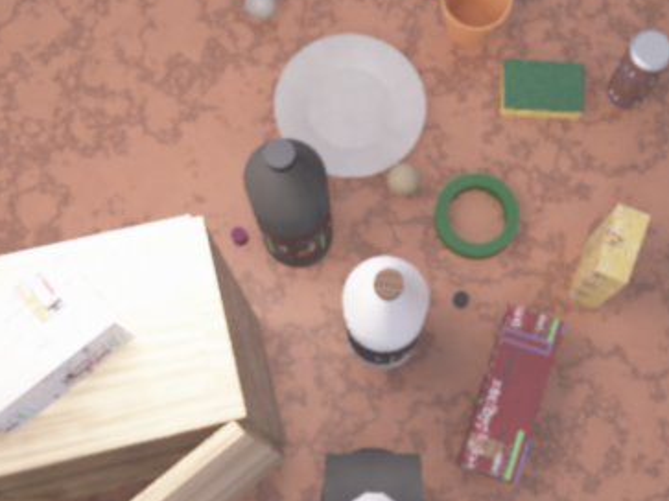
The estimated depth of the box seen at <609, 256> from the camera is 1.13 metres.
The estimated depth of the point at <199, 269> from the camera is 0.83 metres.
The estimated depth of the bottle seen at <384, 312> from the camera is 1.01 metres.
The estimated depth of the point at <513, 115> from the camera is 1.34 metres.
